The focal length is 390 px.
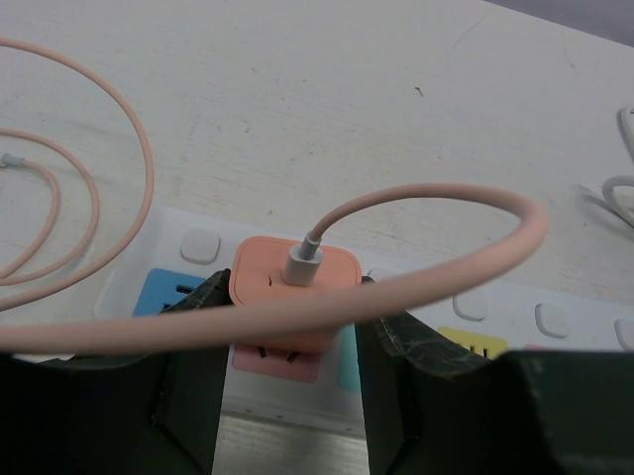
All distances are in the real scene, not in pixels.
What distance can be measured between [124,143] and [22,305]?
96 millimetres

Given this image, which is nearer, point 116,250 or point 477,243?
point 116,250

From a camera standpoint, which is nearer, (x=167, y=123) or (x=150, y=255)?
(x=150, y=255)

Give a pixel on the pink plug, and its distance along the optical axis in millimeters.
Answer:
[263, 272], 132 millimeters

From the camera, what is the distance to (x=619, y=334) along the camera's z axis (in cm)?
20.4

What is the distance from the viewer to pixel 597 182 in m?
0.256

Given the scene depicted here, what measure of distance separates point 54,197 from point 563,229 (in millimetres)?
282

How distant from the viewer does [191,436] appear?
88mm

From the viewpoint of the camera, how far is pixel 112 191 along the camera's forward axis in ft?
0.647

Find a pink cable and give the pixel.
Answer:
[436, 190]

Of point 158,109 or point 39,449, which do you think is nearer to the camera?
point 39,449

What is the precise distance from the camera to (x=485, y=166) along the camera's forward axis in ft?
0.808

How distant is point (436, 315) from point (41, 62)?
26.7 cm

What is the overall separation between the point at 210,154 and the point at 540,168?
0.689 feet

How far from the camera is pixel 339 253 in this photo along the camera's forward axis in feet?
0.460

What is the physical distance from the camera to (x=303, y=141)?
23.2cm

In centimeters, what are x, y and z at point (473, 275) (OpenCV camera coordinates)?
(2.7, 0.6, 6.4)

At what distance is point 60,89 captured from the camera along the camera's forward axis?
0.222 m

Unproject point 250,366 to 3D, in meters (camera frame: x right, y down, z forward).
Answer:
(-0.024, 0.052, 0.159)
